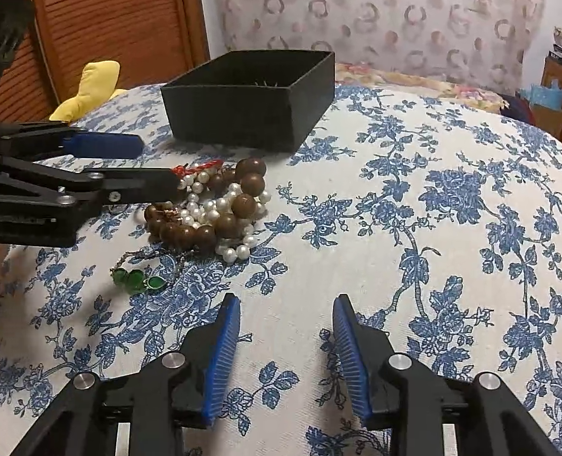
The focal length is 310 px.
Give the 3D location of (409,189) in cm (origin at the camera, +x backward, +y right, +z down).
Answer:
(-19.7, 8.9, -2.6)

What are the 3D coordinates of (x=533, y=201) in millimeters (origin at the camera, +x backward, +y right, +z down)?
(-178, 197, -21)

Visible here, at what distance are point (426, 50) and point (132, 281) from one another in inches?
84.73

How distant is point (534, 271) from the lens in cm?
13.7

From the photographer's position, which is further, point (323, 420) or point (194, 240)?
point (194, 240)

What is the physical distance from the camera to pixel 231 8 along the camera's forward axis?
183.3cm

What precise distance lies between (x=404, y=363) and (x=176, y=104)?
10.27 inches

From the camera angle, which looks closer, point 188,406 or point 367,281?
point 188,406

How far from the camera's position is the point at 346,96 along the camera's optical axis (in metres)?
0.32

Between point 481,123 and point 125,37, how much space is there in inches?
46.33

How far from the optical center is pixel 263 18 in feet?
6.02

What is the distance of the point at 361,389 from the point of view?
72 millimetres

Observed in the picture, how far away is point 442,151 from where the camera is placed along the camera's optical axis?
23.0 centimetres

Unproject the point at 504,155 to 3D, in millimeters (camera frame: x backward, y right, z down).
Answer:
(-224, 209, -68)

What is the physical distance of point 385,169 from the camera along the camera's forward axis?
8.44 inches

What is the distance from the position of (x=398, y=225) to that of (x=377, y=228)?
14mm

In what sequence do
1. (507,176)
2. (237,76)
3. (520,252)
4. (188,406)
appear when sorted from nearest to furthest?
(188,406) < (520,252) < (507,176) < (237,76)

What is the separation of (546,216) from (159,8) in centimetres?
141.5

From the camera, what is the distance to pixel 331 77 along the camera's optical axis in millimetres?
283

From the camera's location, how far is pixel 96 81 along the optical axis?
22.99 inches

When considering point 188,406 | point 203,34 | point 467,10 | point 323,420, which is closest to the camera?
point 188,406

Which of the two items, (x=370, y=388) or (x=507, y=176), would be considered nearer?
(x=370, y=388)

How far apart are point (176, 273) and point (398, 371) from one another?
5.14 inches
